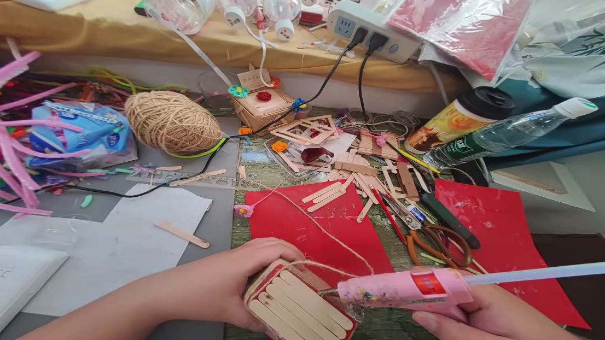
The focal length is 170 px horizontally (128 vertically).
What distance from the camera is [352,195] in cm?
34.1

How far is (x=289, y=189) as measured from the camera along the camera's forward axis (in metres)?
0.32

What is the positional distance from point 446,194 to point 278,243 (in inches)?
14.99

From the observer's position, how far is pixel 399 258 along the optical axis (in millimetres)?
305

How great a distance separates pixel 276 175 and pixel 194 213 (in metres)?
0.16

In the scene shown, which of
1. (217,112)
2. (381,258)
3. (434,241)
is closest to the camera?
(381,258)

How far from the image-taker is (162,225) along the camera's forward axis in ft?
0.85

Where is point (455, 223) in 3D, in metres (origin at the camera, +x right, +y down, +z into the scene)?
(0.294, 0.136, 0.338)

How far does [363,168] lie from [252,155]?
9.11 inches

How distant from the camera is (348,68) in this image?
0.31 meters

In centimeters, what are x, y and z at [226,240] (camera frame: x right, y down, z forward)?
(-11.7, 14.4, 26.6)

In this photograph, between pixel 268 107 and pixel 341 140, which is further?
pixel 341 140

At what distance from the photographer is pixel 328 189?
336mm

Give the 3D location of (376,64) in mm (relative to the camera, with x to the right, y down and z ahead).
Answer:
(133, -254, 312)

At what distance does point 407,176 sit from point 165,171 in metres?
0.47

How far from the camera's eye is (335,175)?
35.4 cm

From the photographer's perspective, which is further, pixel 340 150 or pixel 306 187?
pixel 340 150

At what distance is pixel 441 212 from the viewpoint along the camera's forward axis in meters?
0.35

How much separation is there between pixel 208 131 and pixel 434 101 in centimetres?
54.9

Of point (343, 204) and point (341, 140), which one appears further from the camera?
point (341, 140)

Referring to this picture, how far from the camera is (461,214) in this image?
37.0 cm

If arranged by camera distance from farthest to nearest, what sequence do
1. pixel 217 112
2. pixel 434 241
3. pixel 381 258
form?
pixel 217 112
pixel 434 241
pixel 381 258

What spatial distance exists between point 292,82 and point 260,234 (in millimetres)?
426
